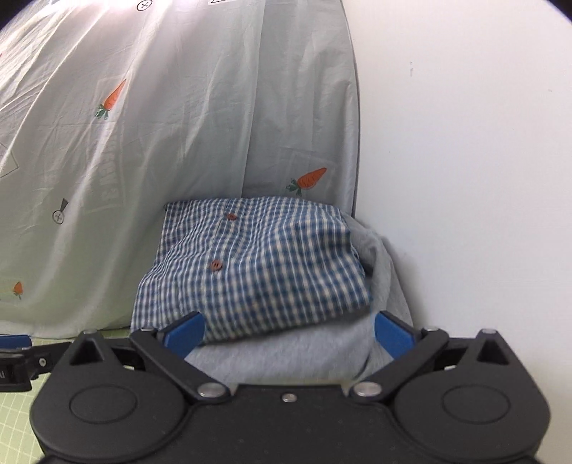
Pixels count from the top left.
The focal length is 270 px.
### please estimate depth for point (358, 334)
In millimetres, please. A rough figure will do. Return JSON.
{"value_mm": 239}

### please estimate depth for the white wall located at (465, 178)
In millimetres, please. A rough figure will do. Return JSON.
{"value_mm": 203}

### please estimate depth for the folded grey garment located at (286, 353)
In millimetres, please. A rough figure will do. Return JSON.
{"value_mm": 242}

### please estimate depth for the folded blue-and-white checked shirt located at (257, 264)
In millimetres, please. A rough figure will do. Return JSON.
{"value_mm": 249}

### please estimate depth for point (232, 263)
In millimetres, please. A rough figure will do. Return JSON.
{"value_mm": 263}

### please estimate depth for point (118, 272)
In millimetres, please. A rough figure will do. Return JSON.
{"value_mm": 405}

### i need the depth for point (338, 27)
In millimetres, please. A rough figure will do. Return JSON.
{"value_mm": 312}

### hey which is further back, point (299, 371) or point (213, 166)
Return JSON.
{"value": "point (213, 166)"}

